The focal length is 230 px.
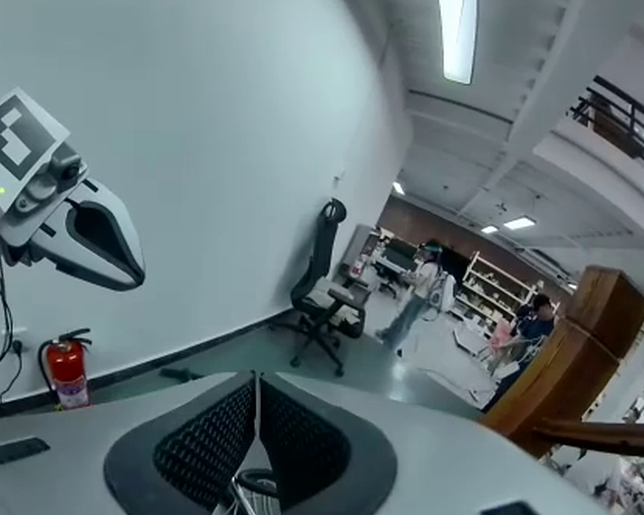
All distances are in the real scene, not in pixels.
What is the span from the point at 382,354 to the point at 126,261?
253.4 centimetres

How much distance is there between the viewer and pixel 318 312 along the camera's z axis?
1545 millimetres

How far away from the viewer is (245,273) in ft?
4.113

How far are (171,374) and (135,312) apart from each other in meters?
0.455

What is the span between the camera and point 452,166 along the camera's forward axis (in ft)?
12.252

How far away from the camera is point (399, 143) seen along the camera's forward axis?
2655 millimetres

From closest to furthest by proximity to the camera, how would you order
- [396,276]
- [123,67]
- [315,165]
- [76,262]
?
[76,262] → [123,67] → [315,165] → [396,276]

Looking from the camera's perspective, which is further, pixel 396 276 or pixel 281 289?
pixel 396 276

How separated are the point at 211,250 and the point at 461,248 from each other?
6.210 meters

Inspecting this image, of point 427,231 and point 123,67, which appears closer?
point 123,67

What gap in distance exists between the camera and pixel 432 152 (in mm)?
3584

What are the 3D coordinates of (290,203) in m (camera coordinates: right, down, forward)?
(-0.169, -0.305, 1.313)

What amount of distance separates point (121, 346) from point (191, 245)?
537mm

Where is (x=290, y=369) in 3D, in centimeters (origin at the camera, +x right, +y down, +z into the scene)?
(-18.5, 76.6, 150.5)

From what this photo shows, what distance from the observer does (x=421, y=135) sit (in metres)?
3.159

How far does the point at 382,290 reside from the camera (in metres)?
5.735

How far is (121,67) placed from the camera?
348 millimetres

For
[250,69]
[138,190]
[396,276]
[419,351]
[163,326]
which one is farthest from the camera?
[396,276]

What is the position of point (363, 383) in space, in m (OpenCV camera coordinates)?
(0.361, 0.978, 1.758)

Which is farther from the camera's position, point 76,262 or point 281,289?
point 281,289

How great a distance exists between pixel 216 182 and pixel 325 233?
3.156ft

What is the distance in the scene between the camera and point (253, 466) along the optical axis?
80.0 centimetres

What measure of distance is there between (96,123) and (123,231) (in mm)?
525
